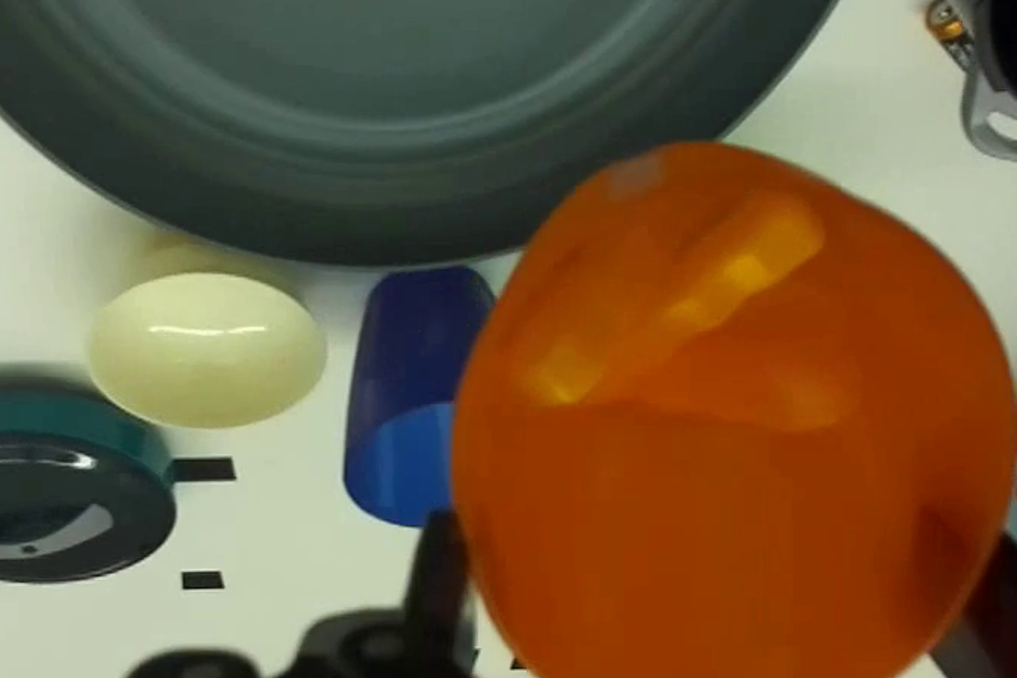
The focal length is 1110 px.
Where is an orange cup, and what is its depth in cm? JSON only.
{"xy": [722, 524], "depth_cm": 16.3}
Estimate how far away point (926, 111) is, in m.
0.391
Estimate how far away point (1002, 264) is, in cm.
46.4
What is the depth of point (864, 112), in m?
0.389
